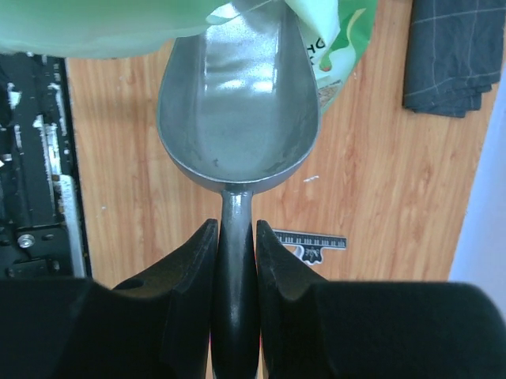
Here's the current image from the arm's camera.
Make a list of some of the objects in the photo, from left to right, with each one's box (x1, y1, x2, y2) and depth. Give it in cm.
1. metal ruler: [274, 229, 348, 265]; 46.3 cm
2. dark gray folded cloth: [403, 0, 506, 117]; 46.0 cm

